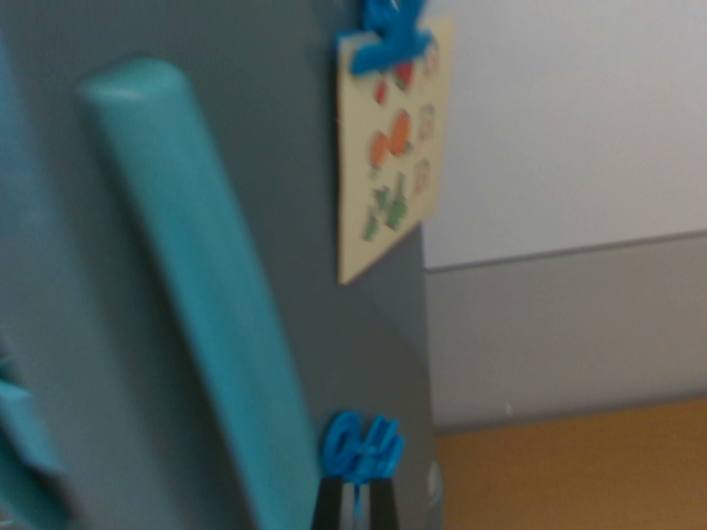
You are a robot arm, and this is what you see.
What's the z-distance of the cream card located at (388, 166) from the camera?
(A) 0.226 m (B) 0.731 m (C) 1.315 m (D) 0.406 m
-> (A)
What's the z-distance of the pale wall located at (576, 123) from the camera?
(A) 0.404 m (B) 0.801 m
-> (A)
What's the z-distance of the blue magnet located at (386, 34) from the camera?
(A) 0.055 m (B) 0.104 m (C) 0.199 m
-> (C)
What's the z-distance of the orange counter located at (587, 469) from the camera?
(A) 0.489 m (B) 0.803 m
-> (A)
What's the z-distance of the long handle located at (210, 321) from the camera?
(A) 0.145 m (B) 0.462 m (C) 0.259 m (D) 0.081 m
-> (A)
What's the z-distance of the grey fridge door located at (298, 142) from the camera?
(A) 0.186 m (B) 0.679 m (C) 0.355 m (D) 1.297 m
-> (A)
